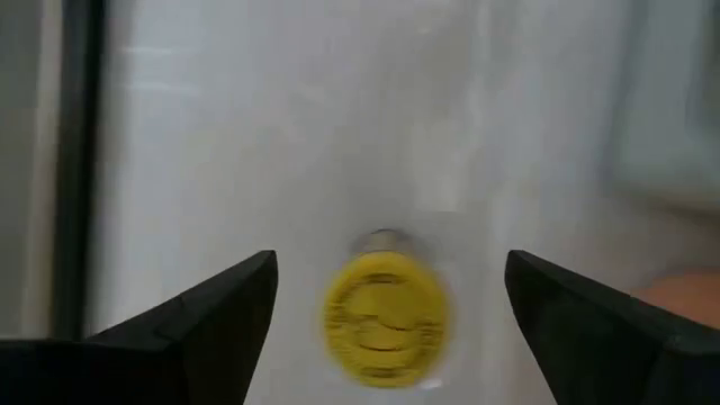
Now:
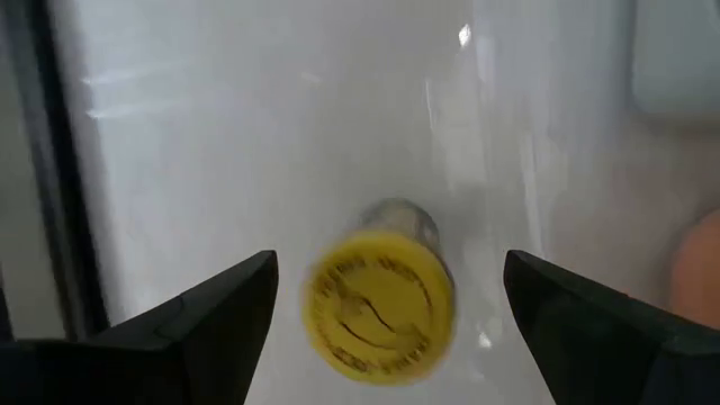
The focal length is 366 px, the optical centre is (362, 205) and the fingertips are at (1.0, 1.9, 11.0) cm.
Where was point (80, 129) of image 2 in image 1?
[109, 99]
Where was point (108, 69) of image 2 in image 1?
[150, 44]
